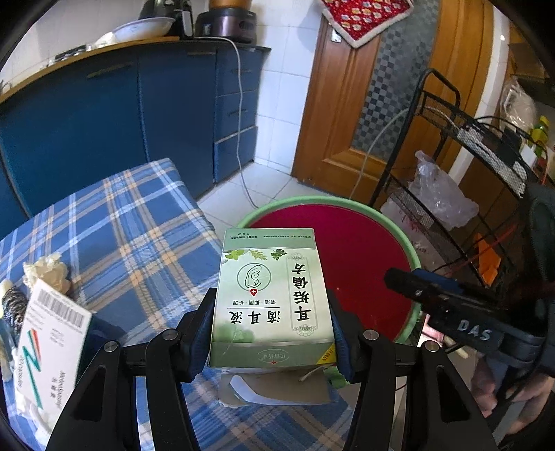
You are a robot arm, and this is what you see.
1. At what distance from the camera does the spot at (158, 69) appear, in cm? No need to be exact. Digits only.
46
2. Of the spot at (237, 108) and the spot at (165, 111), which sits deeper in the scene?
spot at (237, 108)
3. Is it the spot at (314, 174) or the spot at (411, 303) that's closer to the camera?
spot at (411, 303)
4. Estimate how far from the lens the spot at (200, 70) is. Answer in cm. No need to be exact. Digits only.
61
